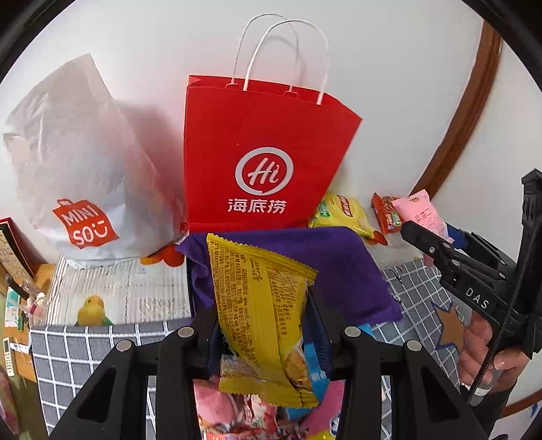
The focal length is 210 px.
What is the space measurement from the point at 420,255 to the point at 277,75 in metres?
0.578

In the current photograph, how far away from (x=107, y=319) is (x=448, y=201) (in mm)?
888

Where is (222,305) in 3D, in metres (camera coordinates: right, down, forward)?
(-0.021, 0.037, 0.085)

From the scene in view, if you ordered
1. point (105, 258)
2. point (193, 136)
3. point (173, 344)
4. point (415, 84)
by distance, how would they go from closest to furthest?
point (173, 344) → point (193, 136) → point (105, 258) → point (415, 84)

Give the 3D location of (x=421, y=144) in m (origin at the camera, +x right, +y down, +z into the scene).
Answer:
(0.429, -0.227, 0.470)

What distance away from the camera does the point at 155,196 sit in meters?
0.286

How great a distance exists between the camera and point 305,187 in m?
0.338

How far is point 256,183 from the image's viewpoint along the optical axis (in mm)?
313

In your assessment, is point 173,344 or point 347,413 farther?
point 173,344

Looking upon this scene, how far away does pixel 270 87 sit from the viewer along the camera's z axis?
11.47 inches

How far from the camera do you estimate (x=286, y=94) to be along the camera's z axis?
299 mm

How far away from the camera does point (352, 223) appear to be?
46.3cm

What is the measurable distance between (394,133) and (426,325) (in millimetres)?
448

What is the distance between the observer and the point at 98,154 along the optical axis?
0.542 ft

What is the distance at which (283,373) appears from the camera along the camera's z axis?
2.67 inches

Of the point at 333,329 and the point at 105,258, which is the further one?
the point at 105,258

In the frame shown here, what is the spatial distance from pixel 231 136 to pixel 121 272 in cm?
27.8

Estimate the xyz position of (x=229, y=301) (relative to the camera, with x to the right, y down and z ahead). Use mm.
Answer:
(-18, 35, 86)

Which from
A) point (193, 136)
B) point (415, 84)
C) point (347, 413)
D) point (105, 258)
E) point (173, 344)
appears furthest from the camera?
point (415, 84)

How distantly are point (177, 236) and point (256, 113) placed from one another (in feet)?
0.833

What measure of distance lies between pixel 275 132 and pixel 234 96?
7.1 cm

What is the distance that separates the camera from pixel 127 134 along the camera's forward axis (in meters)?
0.214
